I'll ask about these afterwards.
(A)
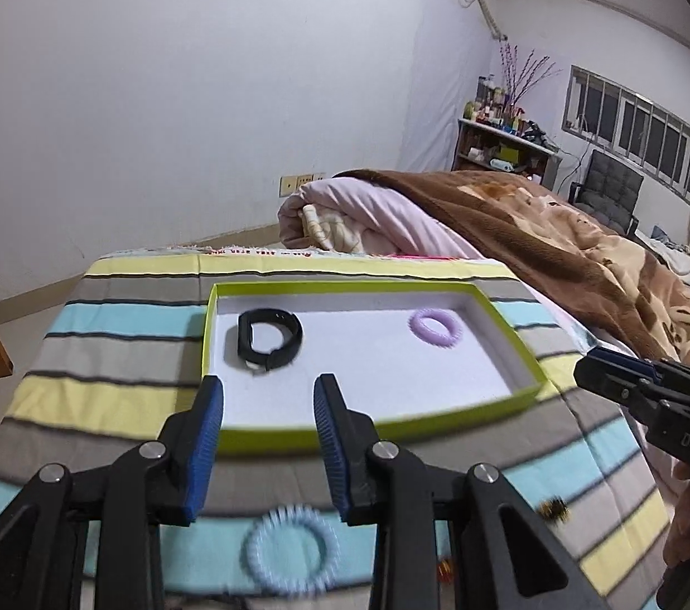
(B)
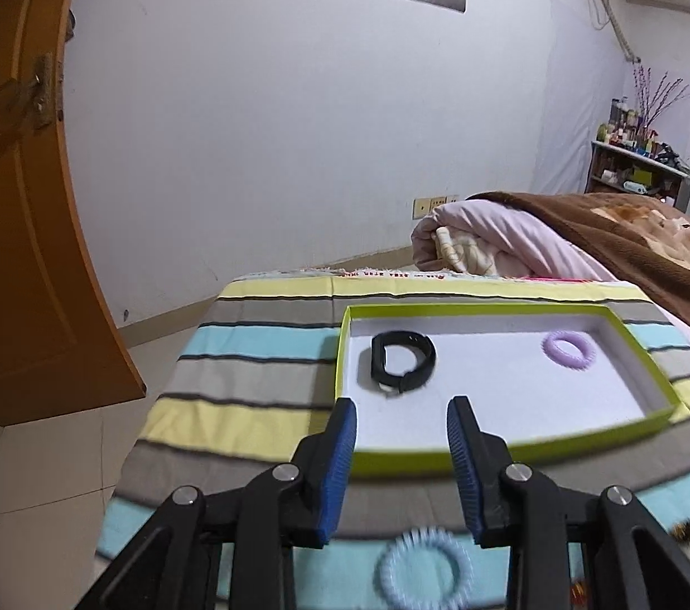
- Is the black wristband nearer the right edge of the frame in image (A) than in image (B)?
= no
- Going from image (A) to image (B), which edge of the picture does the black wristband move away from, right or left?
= left
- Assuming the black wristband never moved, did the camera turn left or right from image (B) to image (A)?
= right
